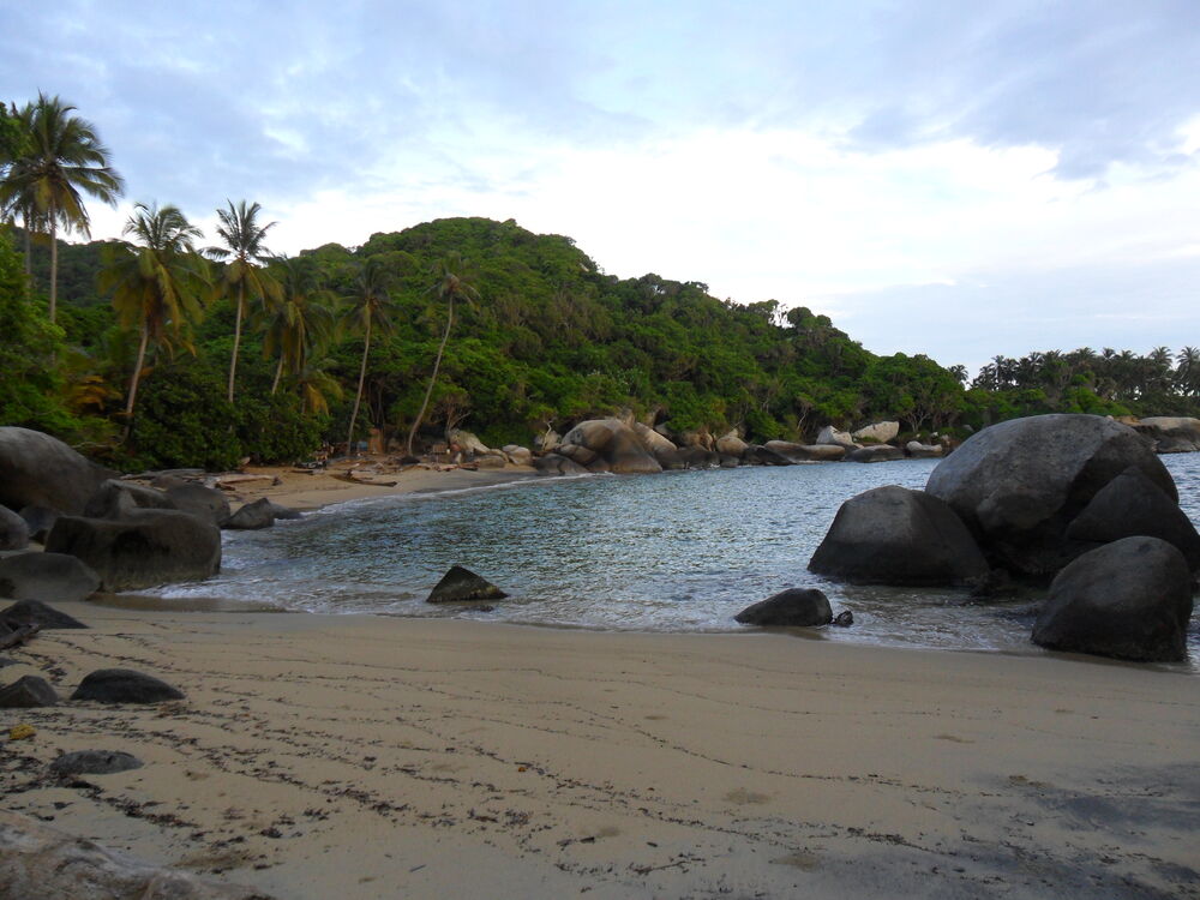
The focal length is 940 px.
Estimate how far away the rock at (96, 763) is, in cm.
450.0
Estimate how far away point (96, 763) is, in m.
4.455
